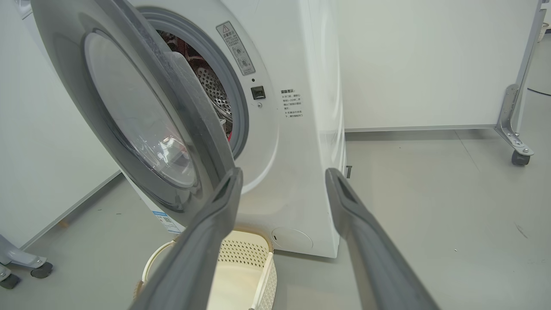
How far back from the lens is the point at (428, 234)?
It's 54.0 cm away.
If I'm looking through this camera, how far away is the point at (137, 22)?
It's 17.2 cm away.
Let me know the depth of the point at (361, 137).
105.3 cm or so.
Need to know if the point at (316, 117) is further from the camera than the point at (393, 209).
no
